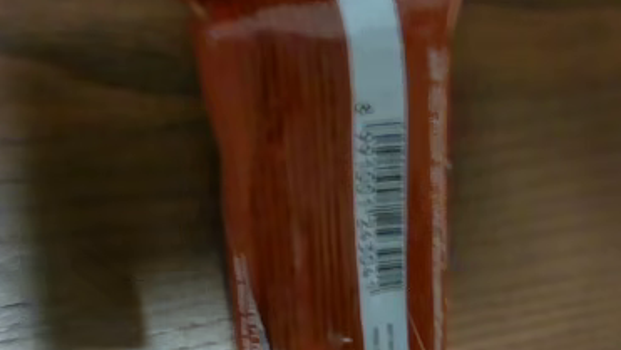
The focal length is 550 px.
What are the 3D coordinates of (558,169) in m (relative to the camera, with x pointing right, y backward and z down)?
(0.058, -0.131, -0.001)

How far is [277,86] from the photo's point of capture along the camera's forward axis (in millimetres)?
94

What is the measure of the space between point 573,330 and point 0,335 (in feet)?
0.43

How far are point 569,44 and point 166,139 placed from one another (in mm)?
92

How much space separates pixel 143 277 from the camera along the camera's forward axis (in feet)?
0.34

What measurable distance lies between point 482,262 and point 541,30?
0.05 metres

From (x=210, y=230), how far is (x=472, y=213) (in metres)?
0.06

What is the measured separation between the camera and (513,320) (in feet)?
0.43

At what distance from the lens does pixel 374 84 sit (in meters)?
0.09

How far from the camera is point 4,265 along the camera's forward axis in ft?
0.32

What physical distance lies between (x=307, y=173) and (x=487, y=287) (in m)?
0.06

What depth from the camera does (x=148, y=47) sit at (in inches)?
3.94

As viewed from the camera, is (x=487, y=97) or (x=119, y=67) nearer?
(x=119, y=67)

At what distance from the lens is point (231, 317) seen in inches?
4.35

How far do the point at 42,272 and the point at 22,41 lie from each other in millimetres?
42

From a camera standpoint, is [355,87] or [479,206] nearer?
[355,87]

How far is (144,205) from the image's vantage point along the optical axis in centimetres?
10.3

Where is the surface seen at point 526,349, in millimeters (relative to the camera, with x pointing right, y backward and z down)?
(54, -135, 44)

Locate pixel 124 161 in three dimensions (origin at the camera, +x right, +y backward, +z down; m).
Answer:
(-0.035, -0.101, -0.002)

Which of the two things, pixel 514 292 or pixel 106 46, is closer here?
pixel 106 46

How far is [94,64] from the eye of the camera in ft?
0.32
